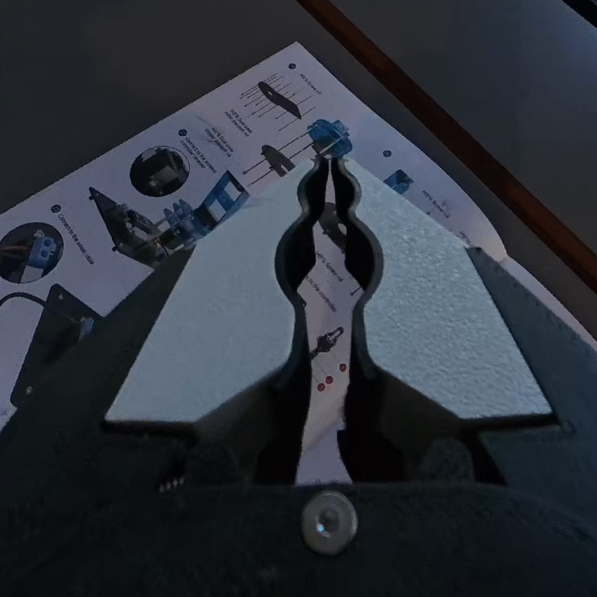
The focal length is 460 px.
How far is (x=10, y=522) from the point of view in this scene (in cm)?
6.4

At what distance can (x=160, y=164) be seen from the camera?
0.921ft

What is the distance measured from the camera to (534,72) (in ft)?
0.994

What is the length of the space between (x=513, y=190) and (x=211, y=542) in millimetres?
298

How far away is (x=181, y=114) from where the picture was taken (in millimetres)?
289

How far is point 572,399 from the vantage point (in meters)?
0.068

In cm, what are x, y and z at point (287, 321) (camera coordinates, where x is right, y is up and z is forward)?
(-0.1, -0.3, 8.2)

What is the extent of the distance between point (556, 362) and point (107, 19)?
0.354 meters

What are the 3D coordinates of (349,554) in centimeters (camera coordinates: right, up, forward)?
(0.6, -2.5, 5.4)

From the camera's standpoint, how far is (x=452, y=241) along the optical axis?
95mm

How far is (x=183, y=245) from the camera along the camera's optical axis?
26.7 centimetres

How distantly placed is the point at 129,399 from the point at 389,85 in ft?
1.000

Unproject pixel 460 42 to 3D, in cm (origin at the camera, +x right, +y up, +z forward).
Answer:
(12.3, 19.5, 30.6)

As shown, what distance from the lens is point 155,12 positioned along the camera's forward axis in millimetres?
303

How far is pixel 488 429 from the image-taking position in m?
0.067
